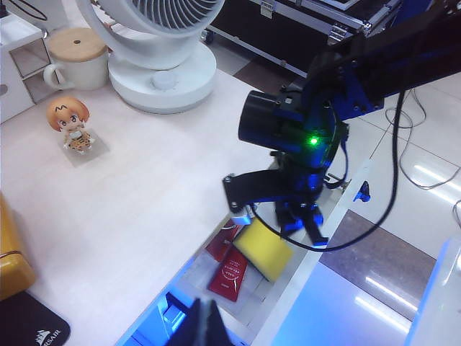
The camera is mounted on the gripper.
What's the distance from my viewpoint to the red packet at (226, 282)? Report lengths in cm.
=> Estimated at 58.5 centimetres.
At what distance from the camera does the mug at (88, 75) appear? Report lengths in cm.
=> Maybe 60.8 centimetres.
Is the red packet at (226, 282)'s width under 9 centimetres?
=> Yes
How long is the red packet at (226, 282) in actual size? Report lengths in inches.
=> That's around 3.1 inches.
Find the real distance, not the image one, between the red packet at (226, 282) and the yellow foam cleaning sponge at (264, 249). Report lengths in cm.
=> It's about 9.1 centimetres.
